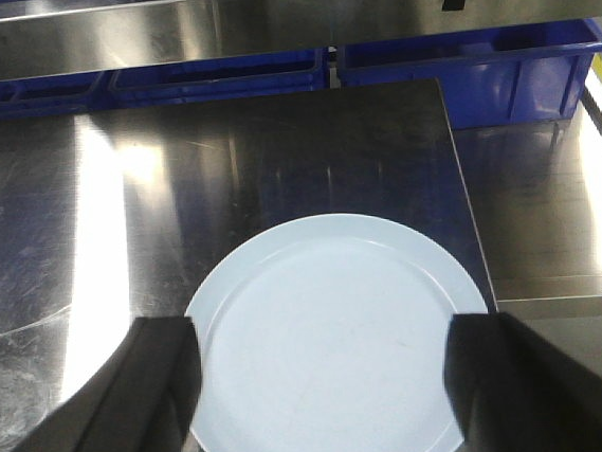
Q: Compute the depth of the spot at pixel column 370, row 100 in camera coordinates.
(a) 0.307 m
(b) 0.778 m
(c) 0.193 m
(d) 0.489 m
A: (d)
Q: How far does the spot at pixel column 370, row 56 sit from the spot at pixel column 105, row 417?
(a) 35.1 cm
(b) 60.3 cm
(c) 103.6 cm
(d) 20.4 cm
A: (c)
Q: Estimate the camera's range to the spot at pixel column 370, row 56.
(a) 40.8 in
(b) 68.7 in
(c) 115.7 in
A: (a)
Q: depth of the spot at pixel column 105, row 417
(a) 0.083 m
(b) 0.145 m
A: (a)
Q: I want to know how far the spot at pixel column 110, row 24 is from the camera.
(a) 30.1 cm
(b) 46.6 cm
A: (b)
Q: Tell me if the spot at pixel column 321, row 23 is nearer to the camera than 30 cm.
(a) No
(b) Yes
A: (a)
